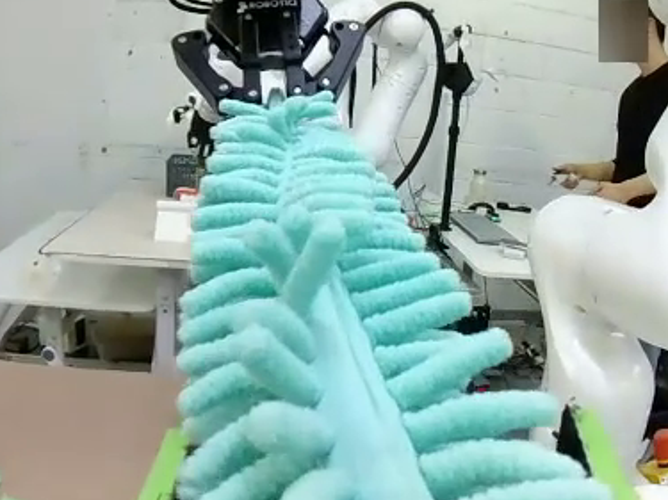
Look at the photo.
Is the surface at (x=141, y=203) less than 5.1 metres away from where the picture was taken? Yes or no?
Yes
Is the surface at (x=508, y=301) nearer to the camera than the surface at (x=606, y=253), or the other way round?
Of the surface at (x=606, y=253) and the surface at (x=508, y=301), the lower depth value goes to the surface at (x=606, y=253).
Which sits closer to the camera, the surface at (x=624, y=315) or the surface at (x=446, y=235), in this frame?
Comparing the surface at (x=624, y=315) with the surface at (x=446, y=235), the nearer to the camera is the surface at (x=624, y=315).
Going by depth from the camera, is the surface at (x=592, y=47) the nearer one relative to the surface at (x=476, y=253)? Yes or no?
No
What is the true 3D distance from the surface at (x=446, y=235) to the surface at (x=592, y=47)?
The segment joining the surface at (x=446, y=235) and the surface at (x=592, y=47) has a length of 2.08 metres.
